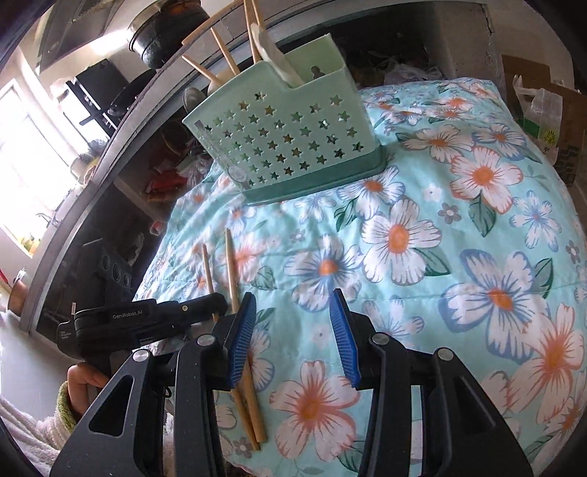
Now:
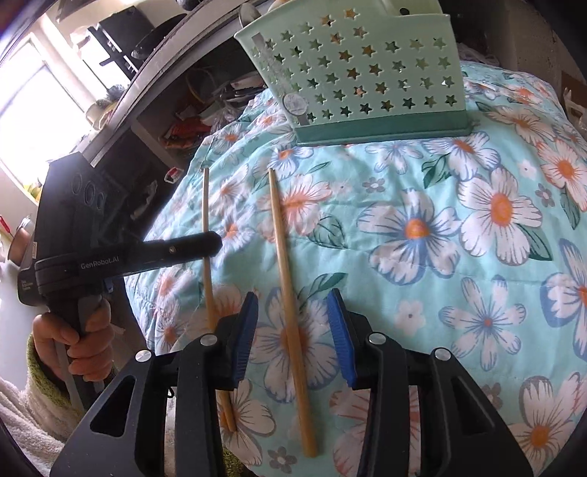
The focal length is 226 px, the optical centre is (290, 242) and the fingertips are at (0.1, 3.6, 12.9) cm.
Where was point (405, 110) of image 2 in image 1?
[320, 166]
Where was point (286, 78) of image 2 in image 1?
[226, 155]
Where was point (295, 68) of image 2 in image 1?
[230, 147]
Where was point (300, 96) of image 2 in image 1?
[239, 167]
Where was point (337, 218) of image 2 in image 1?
[270, 267]
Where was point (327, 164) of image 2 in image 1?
[265, 222]
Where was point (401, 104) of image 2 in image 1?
[315, 162]
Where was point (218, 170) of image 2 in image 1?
[189, 231]
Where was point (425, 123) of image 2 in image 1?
[342, 171]
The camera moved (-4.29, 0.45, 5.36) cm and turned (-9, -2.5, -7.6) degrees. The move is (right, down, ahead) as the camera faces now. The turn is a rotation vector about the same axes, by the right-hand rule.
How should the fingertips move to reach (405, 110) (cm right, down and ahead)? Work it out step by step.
In image 1: (320, 166)
Lens distortion: too large to triangulate
Estimated depth ~ 14.1 cm
Right of the camera ~ 9.2 cm
Down from the camera ~ -10.6 cm
From the fingertips = (right, down, depth) - fingertips = (9.2, -10.6, 14.1) - (0.1, 3.6, 12.9) = (9.1, -14.2, 1.2) cm
Is that point where the fingertips would close? no
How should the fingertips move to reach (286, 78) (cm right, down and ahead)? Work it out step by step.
In image 1: (226, 155)
Lens distortion: too large to triangulate
Estimated depth ~ 16.3 cm
Right of the camera ~ -0.4 cm
Down from the camera ~ -14.6 cm
From the fingertips = (right, down, depth) - fingertips = (-0.4, -14.6, 16.3) - (0.1, 3.6, 12.9) = (-0.5, -18.2, 3.4) cm
Is that point where the fingertips would close? no
